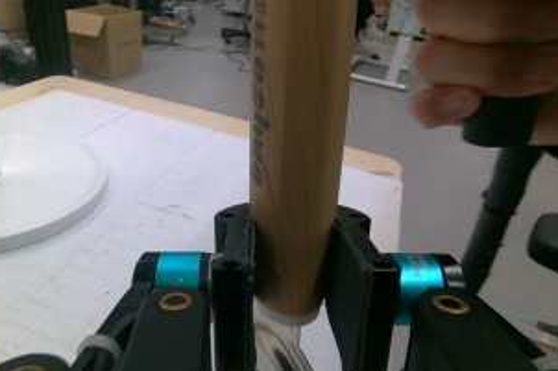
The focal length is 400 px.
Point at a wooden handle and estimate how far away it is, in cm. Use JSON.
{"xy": [302, 26], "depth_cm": 7.4}
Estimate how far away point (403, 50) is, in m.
3.14
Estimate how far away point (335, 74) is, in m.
0.08
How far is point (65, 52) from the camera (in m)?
1.30
